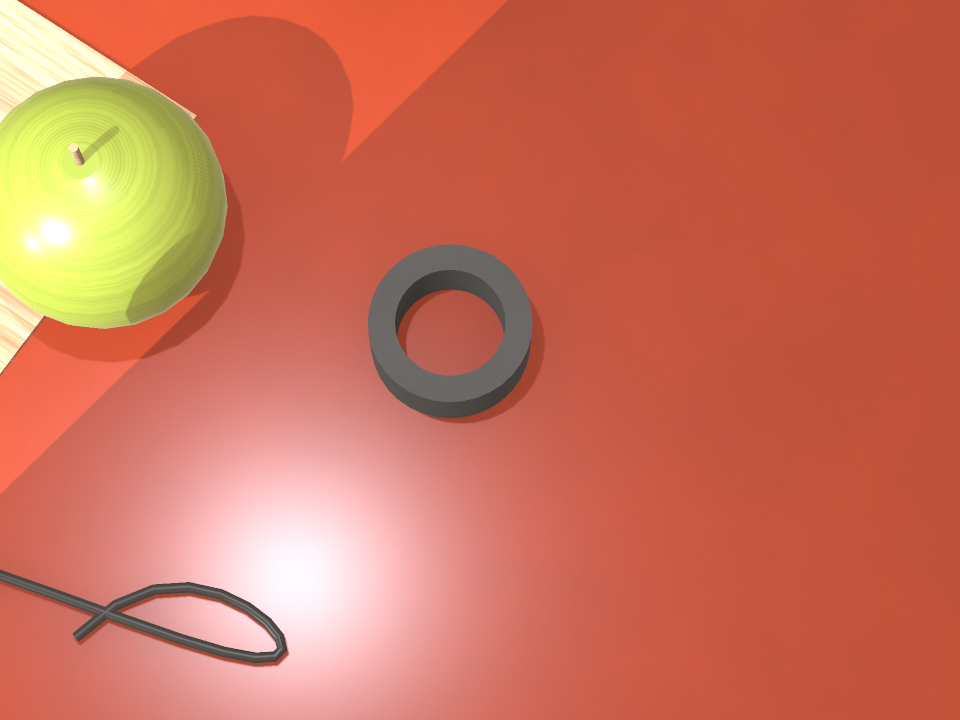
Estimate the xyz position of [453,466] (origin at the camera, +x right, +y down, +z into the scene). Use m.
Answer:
(-0.008, 0.031, 0.614)

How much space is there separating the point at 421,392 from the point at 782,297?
0.376ft

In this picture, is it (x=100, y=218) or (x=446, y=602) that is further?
(x=446, y=602)

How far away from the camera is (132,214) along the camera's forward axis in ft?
1.865

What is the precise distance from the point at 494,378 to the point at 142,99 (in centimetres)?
12.7

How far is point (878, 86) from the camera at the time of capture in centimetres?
64.8

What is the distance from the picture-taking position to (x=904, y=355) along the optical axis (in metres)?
0.624

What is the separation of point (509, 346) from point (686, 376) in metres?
0.056

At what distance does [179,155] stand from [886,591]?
237 millimetres

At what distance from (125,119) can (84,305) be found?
0.053 meters

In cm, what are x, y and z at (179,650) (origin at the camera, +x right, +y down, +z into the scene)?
(-8.6, 8.3, 59.9)

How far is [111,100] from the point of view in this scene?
1.897ft

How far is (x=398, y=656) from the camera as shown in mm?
599

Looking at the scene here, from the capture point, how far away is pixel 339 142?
64.2cm

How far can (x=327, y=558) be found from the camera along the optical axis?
1.991ft

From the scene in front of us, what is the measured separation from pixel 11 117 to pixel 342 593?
16.4 cm

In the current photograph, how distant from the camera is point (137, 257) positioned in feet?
1.877

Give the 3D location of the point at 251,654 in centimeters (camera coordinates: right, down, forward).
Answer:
(-6.5, 8.4, 59.5)

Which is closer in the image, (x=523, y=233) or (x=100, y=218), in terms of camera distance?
(x=100, y=218)

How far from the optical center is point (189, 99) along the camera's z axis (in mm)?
645
